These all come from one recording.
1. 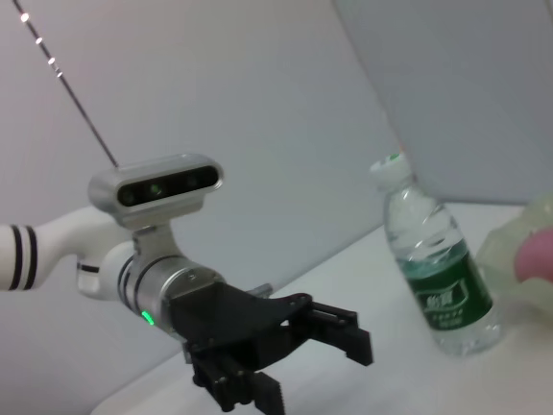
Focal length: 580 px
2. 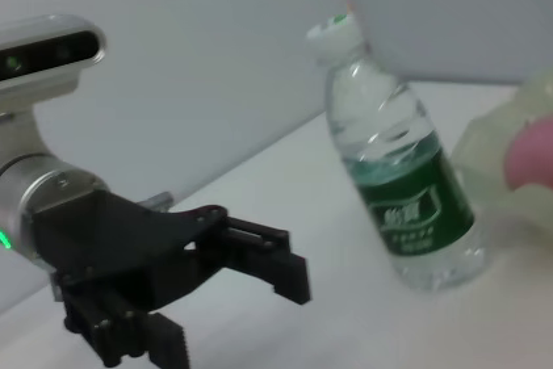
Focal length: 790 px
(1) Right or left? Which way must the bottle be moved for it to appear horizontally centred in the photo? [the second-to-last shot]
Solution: left
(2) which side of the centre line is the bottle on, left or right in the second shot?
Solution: right
